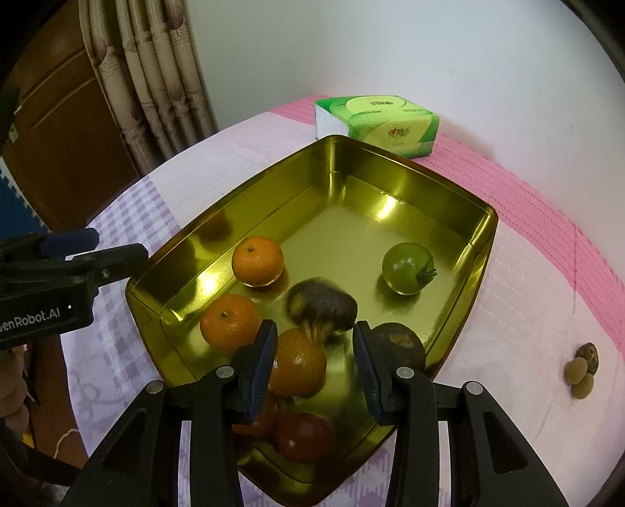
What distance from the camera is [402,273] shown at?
150 millimetres

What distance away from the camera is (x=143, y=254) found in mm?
122

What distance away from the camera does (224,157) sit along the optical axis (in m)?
0.299

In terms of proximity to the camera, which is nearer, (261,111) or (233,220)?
(233,220)

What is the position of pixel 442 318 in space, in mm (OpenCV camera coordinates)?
(94, 39, 154)

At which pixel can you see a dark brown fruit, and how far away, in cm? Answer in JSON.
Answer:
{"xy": [322, 305], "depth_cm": 11.8}

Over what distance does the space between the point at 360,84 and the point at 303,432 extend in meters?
0.517

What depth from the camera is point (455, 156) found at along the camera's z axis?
0.281m

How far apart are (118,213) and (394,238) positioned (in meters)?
0.361

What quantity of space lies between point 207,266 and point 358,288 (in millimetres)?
124

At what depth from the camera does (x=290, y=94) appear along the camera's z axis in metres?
0.509

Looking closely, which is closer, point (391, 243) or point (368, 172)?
point (391, 243)

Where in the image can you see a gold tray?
(484, 250)

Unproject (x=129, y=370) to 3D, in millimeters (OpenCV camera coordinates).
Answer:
(-152, 88, 142)

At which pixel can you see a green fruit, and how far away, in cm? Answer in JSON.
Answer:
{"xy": [407, 267], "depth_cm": 14.8}

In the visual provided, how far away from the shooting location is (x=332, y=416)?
4.93 inches

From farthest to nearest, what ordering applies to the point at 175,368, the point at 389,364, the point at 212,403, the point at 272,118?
the point at 272,118 → the point at 175,368 → the point at 389,364 → the point at 212,403

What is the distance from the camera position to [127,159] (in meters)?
0.730

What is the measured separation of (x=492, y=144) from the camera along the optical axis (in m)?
0.261

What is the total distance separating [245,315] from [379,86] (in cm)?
44.3

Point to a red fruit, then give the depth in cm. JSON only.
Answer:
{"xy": [305, 437], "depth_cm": 9.8}

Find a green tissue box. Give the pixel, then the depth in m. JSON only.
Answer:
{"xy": [375, 123], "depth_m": 0.216}
